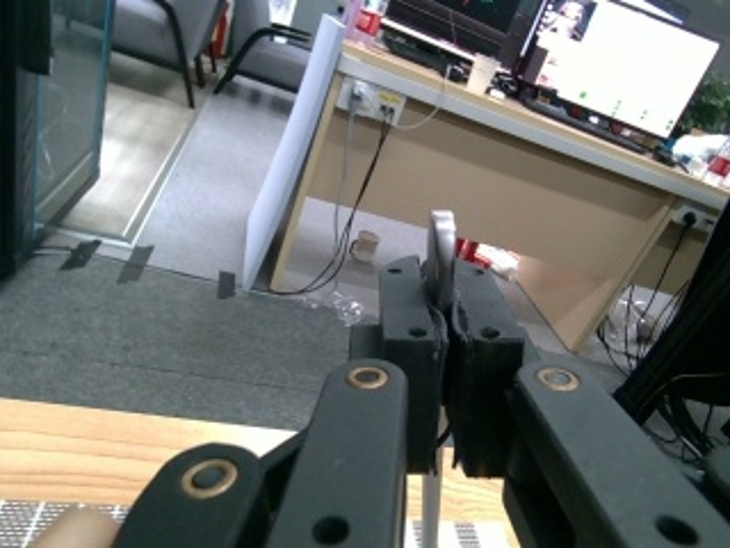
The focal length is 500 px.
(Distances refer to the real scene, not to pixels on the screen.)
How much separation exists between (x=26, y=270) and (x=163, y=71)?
2.384 meters

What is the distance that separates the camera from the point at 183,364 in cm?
116.6

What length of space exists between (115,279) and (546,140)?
1246mm

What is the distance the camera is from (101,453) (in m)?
0.212

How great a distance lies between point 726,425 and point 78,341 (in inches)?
64.73

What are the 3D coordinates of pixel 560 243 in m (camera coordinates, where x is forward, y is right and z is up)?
(1.614, 0.648, 0.102)

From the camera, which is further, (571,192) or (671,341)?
(571,192)

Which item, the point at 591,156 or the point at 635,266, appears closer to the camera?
the point at 591,156

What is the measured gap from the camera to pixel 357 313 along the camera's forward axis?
62.04 inches

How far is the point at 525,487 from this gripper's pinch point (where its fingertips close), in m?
0.047

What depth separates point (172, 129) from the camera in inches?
95.61

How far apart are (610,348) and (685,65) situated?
41.89 inches

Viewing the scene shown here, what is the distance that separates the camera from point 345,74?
1.226 metres

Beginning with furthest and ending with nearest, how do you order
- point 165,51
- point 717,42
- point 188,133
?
point 165,51, point 188,133, point 717,42

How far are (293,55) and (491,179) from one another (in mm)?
2181

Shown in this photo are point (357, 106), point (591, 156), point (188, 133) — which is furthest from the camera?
point (188, 133)

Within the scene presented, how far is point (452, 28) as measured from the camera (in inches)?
63.82

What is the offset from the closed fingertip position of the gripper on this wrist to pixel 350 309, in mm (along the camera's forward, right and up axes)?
(1477, -60, -106)

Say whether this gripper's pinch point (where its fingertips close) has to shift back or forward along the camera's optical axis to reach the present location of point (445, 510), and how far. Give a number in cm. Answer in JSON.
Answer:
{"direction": "forward", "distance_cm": 13.1}

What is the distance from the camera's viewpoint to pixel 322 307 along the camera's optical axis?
1553 mm

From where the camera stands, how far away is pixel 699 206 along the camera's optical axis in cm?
156.9

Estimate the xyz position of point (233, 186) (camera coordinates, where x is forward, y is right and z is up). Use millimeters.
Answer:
(2113, -550, 370)

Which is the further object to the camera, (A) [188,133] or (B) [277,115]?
(B) [277,115]

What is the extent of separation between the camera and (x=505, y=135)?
137.1 cm

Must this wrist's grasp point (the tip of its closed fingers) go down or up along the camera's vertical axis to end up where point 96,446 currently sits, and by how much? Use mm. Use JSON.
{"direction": "down", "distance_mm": 66}

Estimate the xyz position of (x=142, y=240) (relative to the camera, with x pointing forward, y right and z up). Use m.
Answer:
(1.539, -0.677, 0.101)

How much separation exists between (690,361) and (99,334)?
1.533 m
